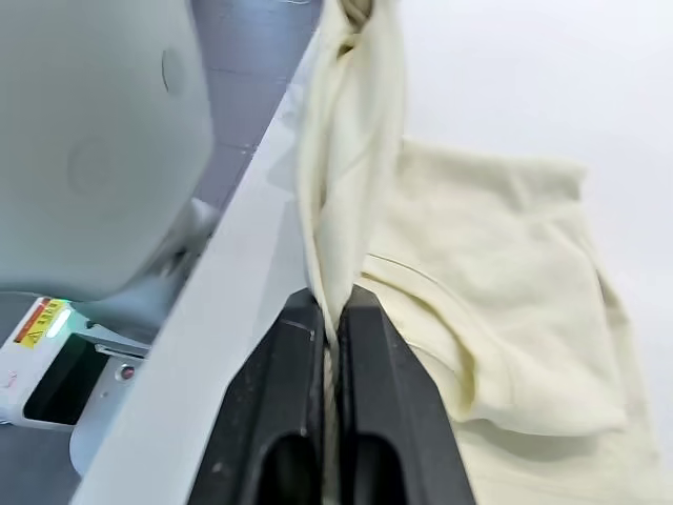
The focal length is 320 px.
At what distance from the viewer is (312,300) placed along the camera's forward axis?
2.94 inches

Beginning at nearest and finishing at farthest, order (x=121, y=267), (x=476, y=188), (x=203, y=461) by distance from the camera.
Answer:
1. (x=203, y=461)
2. (x=121, y=267)
3. (x=476, y=188)

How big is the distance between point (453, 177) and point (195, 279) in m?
0.171

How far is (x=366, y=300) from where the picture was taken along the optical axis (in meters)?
0.075

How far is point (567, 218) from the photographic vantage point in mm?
199

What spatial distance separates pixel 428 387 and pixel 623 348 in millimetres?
153

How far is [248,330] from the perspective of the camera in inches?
6.81

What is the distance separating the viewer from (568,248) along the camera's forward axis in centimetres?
18.3

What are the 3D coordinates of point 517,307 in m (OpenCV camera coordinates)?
(0.092, 0.019, 0.161)

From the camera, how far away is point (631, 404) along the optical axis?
14.0 cm

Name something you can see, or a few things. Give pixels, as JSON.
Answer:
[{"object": "shirt", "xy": [505, 274]}]

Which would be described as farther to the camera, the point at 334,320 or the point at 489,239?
the point at 489,239

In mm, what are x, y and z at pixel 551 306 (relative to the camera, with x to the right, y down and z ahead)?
(110, 19, 162)

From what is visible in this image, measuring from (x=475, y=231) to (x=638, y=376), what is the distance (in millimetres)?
100

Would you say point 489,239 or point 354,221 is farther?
point 489,239

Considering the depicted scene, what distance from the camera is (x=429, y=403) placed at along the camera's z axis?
0.060m

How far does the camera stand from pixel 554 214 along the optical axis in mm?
198
